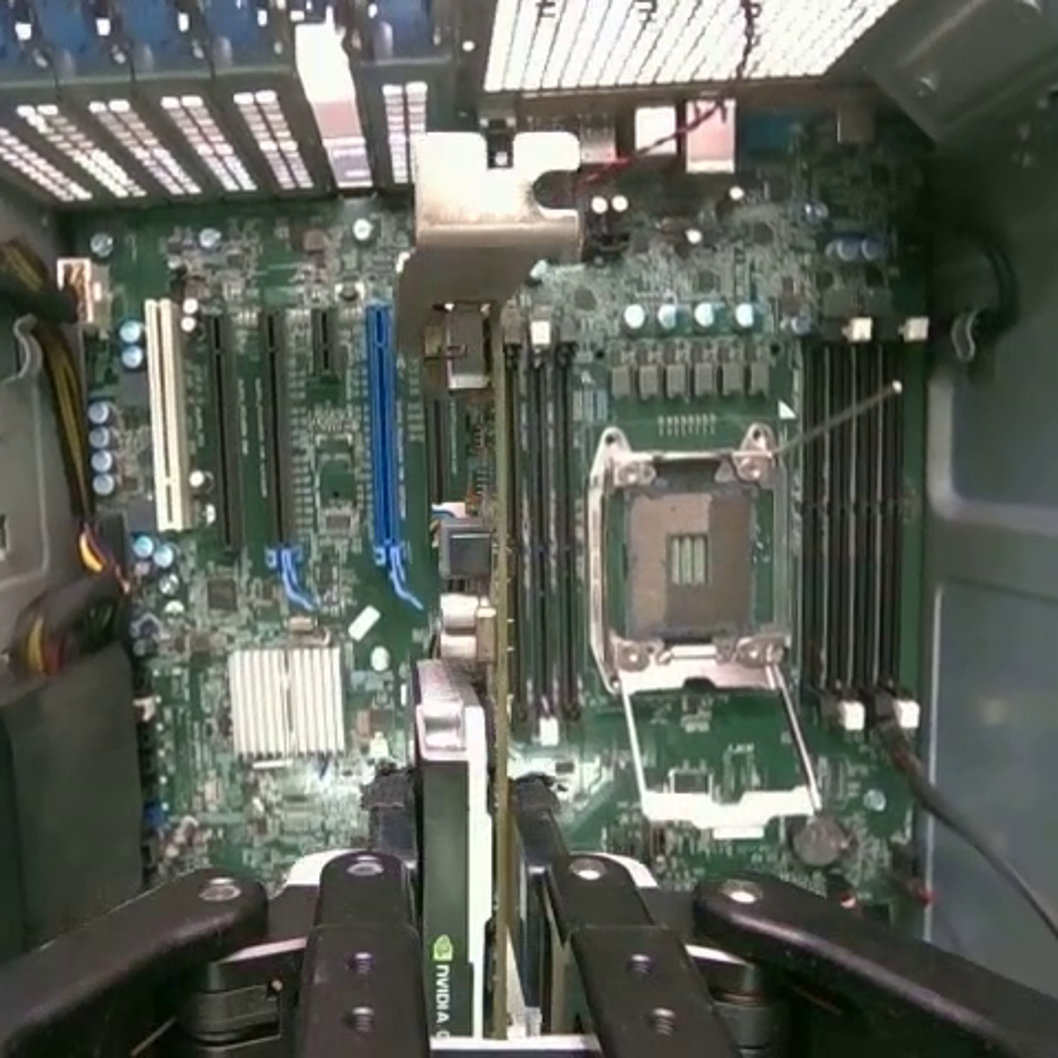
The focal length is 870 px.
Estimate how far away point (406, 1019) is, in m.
0.074
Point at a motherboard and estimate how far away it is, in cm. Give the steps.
Pixel: (710, 402)
Edge pixels: (102, 508), (920, 508)
Apparent span = 920 - 102 = 818 px
Physical span ≈ 32.0 cm
Depth = focal length · physical span / apparent span = 870 · 32.0 / 818 = 34.0 cm
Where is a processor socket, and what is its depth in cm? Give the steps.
Pixel: (686, 571)
Edge pixels: (685, 452), (692, 679)
Apparent span = √((692 - 685)² + (679 - 452)²) = 227 px
Physical span ≈ 8.7 cm
Depth = focal length · physical span / apparent span = 870 · 8.7 / 227 = 33.3 cm
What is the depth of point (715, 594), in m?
0.338
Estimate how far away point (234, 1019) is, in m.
0.094
